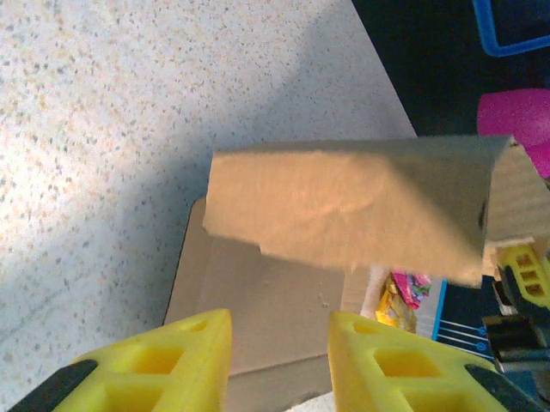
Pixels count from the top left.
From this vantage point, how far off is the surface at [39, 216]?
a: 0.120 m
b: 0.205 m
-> b
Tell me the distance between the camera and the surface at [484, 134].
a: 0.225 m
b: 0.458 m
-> b
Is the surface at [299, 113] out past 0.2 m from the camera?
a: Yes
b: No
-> a
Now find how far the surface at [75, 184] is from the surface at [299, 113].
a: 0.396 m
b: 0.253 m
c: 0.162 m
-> b
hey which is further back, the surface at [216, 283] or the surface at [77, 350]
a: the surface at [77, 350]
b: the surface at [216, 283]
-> b
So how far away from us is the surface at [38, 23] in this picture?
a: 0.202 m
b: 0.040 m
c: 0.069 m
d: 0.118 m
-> a
